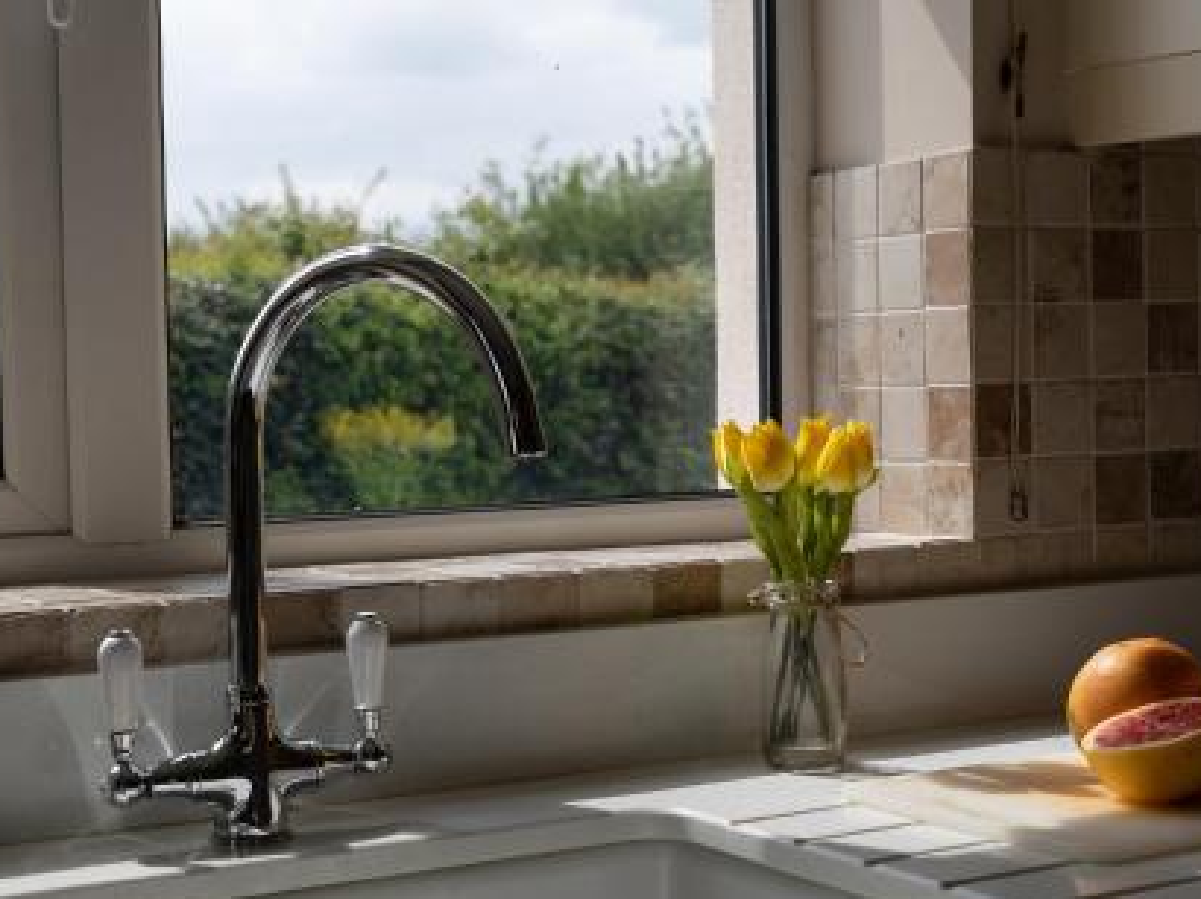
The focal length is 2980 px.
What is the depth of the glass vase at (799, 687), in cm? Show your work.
Endpoints: (796, 588), (808, 770)
True span ≈ 11.7 cm
Apparent span = sqrt((808 - 796)^2 + (770 - 588)^2) = 182 px
Distance = focal length * true span / apparent span = 2980 * 11.7 / 182 = 191.6 cm
